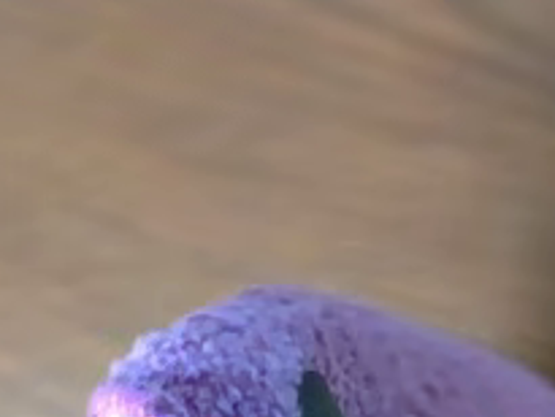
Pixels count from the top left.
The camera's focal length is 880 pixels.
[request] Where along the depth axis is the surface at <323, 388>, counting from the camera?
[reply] around 8.9 centimeters
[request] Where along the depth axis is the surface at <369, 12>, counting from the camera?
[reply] around 38.0 centimeters
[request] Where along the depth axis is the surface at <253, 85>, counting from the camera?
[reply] around 38.2 centimeters
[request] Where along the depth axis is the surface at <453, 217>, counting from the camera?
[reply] around 35.2 centimeters
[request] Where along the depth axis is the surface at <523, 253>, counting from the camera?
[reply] around 34.4 centimeters
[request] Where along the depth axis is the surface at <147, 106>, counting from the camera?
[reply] around 38.8 centimeters
